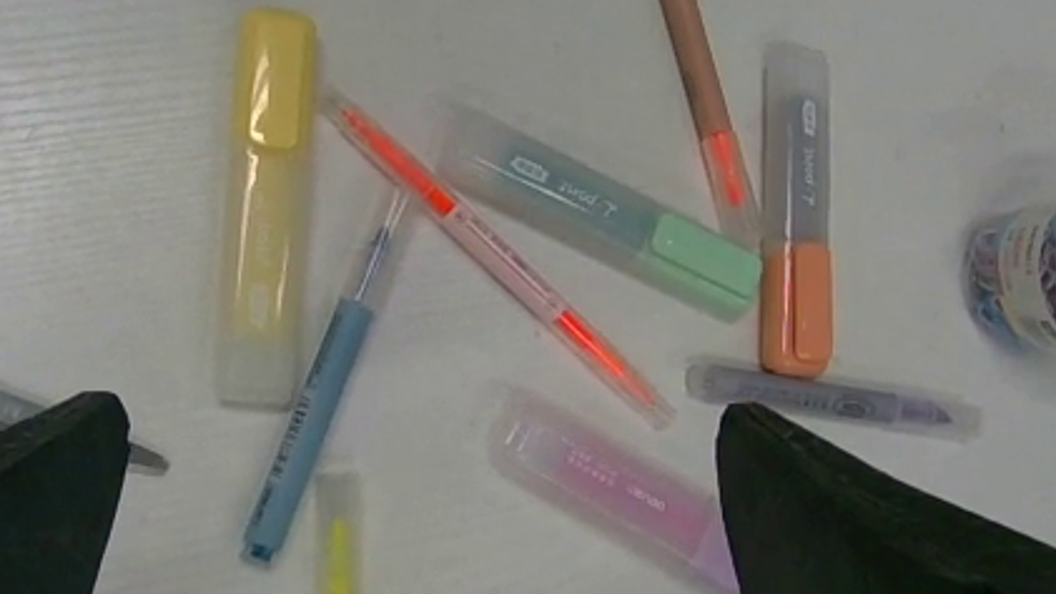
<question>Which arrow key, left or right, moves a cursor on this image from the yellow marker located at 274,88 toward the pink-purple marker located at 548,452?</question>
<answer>Right</answer>
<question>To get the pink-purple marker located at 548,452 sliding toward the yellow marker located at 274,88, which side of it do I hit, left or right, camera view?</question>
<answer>Right</answer>
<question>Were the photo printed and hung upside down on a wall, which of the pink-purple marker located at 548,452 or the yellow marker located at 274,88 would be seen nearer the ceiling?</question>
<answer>The pink-purple marker</answer>
